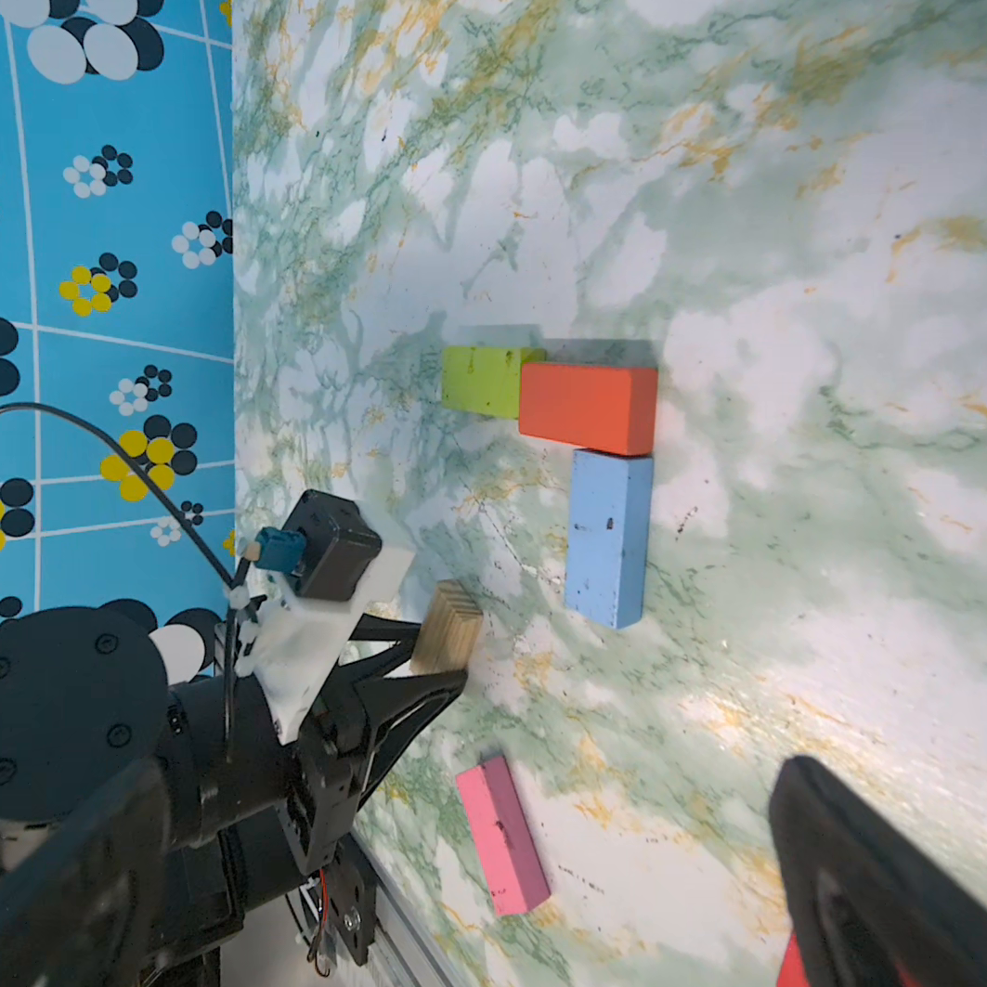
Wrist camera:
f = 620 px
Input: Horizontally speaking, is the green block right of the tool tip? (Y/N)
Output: Y
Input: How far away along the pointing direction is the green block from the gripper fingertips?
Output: Close to 19.5 centimetres.
